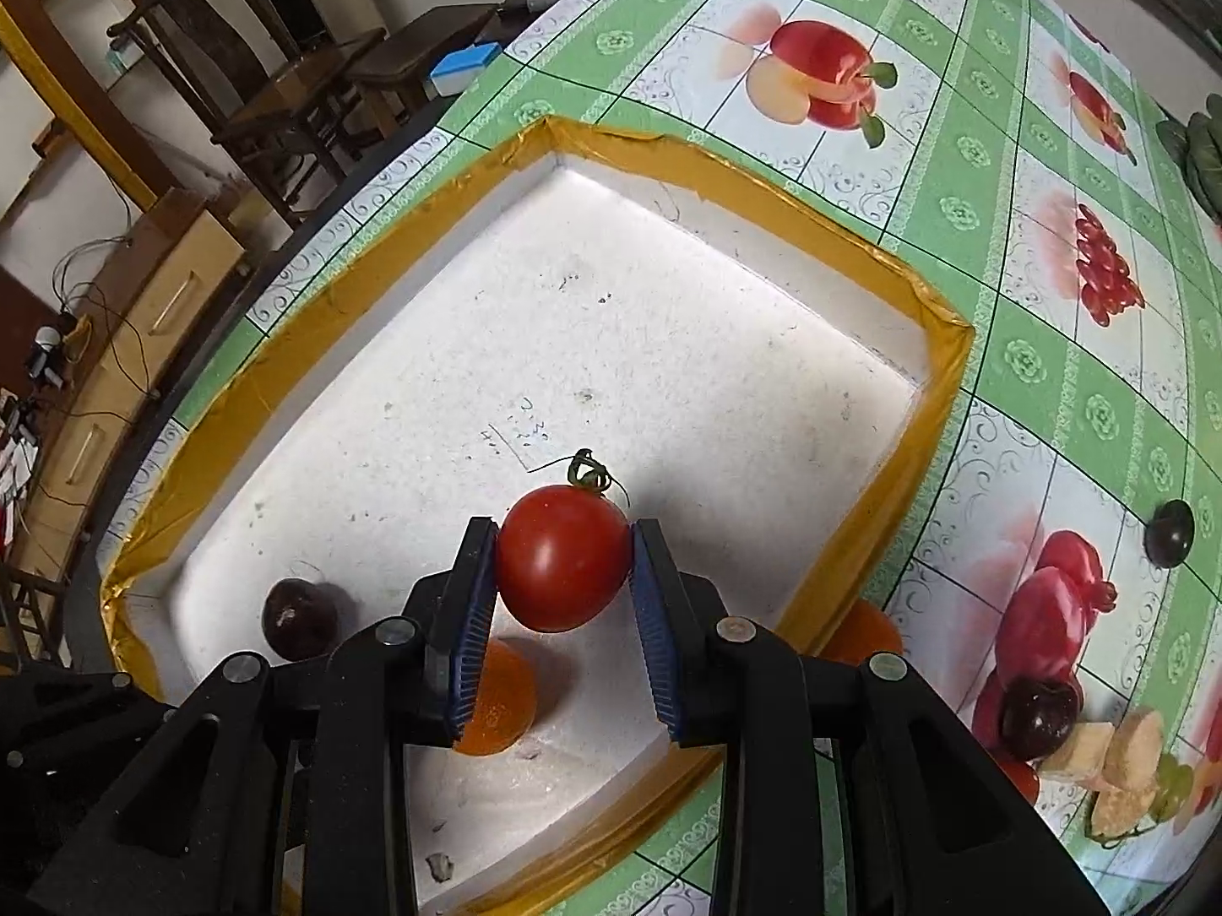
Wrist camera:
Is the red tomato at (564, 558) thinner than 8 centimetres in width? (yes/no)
Yes
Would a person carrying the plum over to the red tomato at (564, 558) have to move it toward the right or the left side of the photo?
Right
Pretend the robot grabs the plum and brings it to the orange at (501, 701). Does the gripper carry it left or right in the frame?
Right
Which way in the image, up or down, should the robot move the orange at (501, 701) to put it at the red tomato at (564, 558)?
Up
